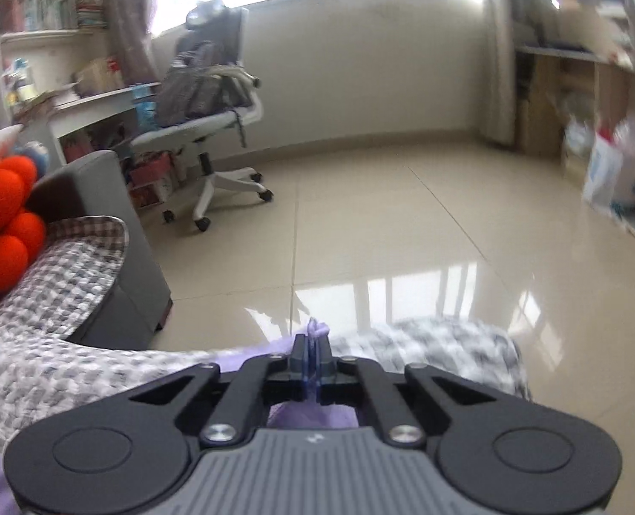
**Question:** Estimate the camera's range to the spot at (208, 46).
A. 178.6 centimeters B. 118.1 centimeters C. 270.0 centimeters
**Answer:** B

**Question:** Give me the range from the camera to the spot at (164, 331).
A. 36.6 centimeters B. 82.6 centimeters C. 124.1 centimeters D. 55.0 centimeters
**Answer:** B

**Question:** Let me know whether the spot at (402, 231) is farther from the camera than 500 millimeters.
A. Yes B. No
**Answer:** A

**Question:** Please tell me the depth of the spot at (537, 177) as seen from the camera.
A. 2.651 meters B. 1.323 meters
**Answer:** B

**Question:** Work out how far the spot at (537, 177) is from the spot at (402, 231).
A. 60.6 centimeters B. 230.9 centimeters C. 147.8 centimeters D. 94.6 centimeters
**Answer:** D

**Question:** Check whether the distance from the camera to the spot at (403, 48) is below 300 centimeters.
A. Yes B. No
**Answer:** A

